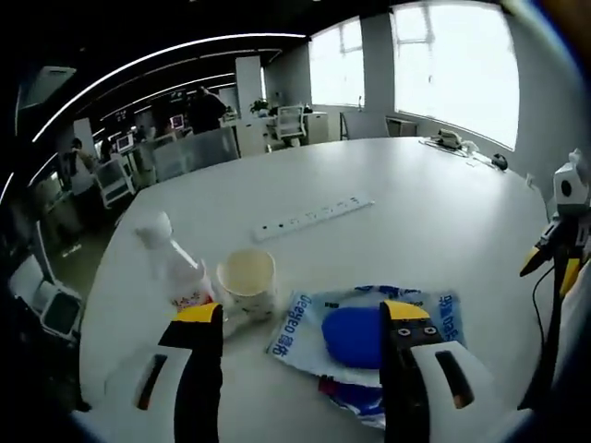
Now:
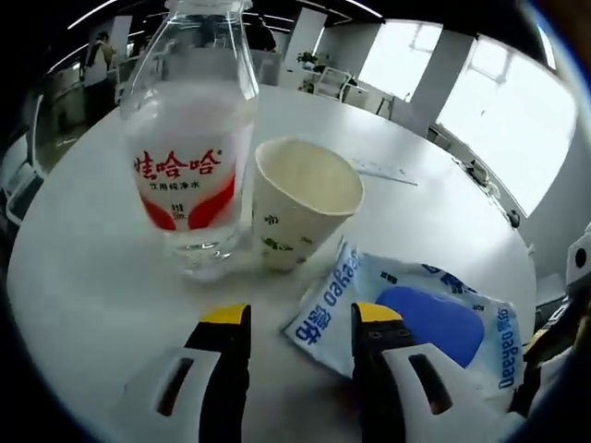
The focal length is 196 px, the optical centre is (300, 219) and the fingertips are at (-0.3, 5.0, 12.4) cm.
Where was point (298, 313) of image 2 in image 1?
[271, 341]
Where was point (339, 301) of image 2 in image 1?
[296, 329]
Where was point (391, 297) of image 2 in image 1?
[331, 319]
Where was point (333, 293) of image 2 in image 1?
[291, 326]
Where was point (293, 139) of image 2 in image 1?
[237, 250]
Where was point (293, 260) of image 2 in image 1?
[263, 314]
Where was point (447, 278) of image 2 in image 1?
[383, 289]
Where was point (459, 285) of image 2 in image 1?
[395, 291]
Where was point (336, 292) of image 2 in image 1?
[293, 324]
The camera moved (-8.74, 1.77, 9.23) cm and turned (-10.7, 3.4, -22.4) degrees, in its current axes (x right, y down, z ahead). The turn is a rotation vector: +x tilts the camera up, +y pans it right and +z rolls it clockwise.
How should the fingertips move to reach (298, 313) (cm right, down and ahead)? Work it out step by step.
Match in image 1: (271, 341)
Lens distortion: too large to triangulate
Estimated depth ~ 12.1 cm
Right of the camera ~ -0.2 cm
Down from the camera ~ 6.3 cm
From the fingertips = (right, down, depth) - fingertips = (-0.2, 6.3, 12.1) - (-0.3, 5.0, 12.4) = (0.1, 1.3, -0.3) cm
Between the fingers? maybe
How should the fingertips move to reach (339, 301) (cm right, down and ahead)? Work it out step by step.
Match in image 1: (296, 329)
Lens distortion: too large to triangulate
Estimated depth ~ 13.0 cm
Right of the camera ~ 2.8 cm
Down from the camera ~ 5.9 cm
From the fingertips = (right, down, depth) - fingertips = (2.8, 5.9, 13.0) - (-0.3, 5.0, 12.4) = (3.1, 0.9, 0.6) cm
Between the fingers? maybe
